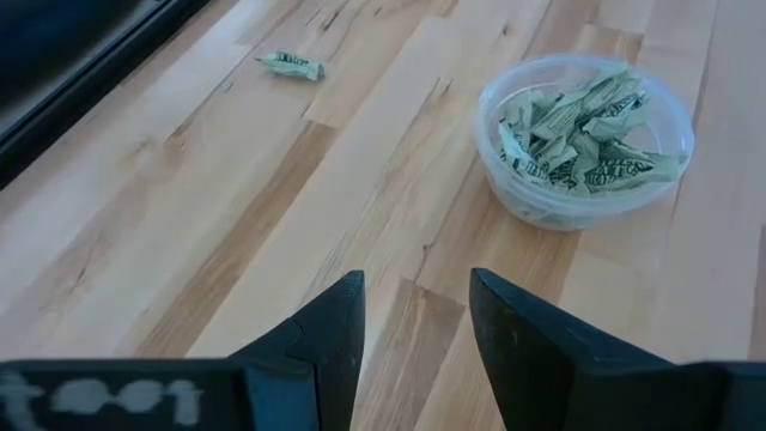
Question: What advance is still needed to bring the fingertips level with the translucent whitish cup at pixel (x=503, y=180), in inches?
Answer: 3.7

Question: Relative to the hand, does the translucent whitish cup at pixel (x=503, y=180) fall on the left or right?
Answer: right

